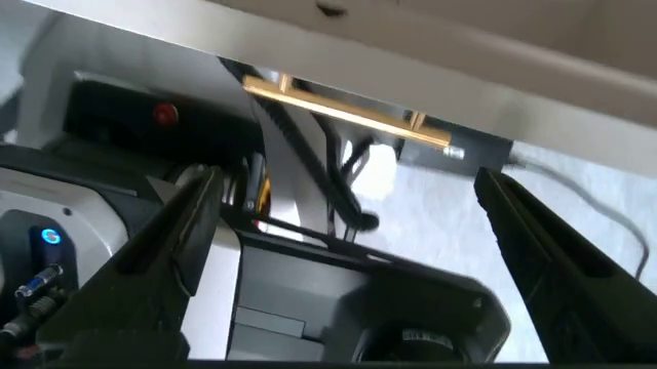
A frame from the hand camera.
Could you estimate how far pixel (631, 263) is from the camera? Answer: 31.9 in
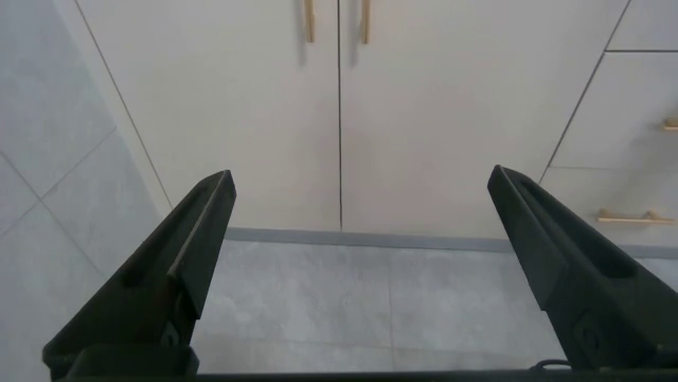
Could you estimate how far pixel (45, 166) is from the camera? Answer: 21.0 in
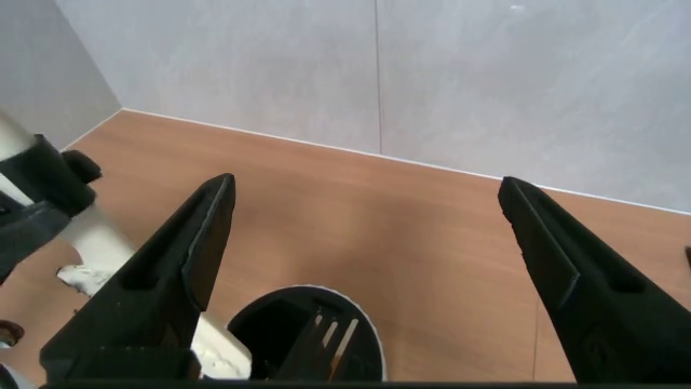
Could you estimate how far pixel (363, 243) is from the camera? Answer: 23.2 in
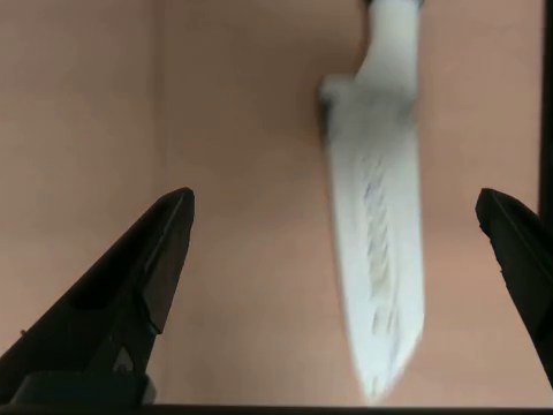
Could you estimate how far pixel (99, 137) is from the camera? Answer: 7.9 in
